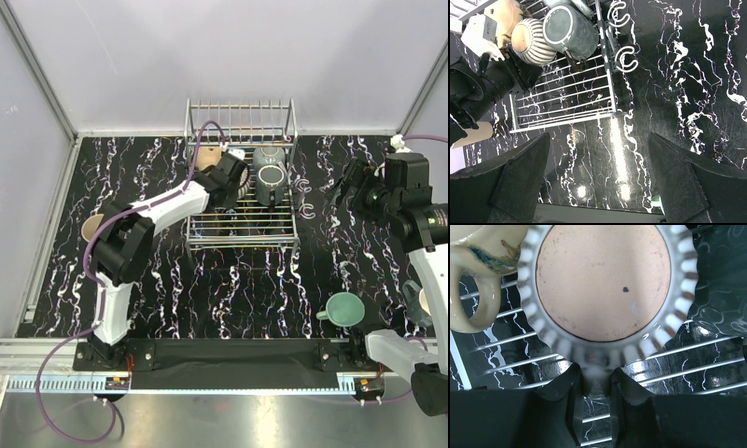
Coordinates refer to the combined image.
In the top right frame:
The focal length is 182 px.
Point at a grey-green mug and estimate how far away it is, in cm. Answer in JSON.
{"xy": [570, 30], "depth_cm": 33.0}
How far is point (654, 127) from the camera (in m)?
0.403
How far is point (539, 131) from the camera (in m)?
0.548
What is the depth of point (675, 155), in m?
0.095
